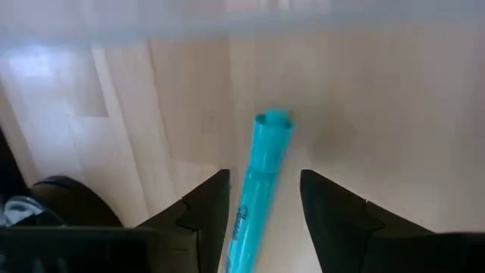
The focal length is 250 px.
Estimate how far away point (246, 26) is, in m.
0.11
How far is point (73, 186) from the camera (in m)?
0.21
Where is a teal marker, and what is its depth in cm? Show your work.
Position in the image: (261, 186)
Edge pixels: (242, 188), (275, 195)
Apparent size = √((275 − 242)² + (195 − 188)²) = 34 px
Actual size ≈ 1.7 cm
Distance from the camera = focal length × actual size / apparent size = 250 × 1.7 / 34 = 12.5 cm
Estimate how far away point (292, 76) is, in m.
0.11
